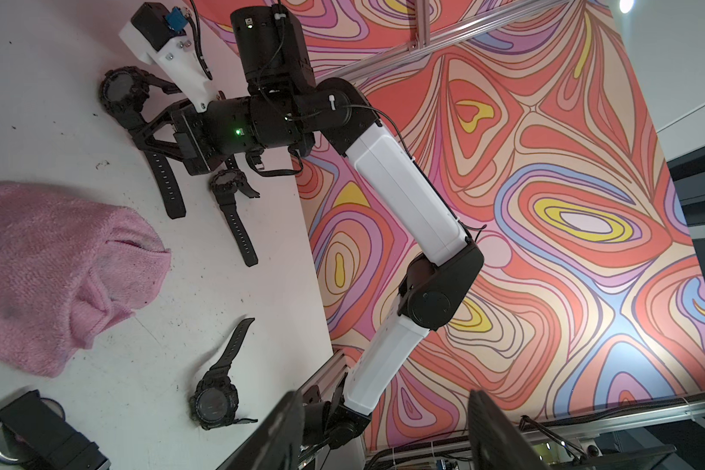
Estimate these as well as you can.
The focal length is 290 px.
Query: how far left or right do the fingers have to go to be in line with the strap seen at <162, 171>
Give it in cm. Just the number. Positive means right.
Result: -28.2
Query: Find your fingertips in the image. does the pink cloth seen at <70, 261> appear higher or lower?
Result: higher
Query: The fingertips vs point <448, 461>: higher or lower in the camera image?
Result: higher
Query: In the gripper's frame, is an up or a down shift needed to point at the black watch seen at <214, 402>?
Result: down
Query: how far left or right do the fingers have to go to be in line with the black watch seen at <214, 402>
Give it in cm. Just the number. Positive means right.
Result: -20.0
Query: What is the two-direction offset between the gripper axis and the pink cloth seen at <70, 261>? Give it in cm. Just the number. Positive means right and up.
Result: -23.8, -2.2
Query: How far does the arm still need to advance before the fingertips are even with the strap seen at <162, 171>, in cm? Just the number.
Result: 30.6
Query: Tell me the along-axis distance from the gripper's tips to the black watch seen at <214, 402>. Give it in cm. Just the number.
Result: 16.3
